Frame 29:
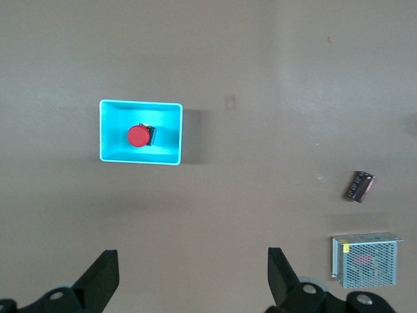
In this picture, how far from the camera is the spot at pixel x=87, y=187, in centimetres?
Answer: 52.5 cm.
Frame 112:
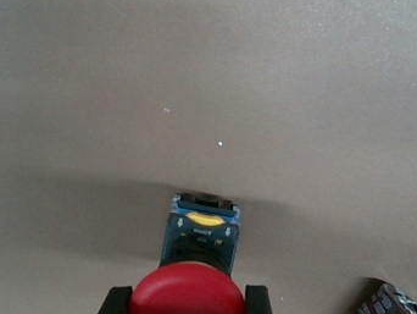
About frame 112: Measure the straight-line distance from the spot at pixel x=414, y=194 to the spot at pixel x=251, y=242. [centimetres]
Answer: 8.0 cm.
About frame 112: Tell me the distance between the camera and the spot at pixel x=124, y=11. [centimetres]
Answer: 19.3 cm.
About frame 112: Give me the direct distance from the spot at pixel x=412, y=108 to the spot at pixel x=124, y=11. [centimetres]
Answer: 13.2 cm.
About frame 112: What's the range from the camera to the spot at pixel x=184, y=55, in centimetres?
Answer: 19.9 cm.
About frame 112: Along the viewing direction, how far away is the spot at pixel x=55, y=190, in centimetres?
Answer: 21.7 cm.
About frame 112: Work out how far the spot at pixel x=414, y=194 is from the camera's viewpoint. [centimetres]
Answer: 22.1 cm.
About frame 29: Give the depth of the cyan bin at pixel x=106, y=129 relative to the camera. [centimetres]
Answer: 46.2 cm.
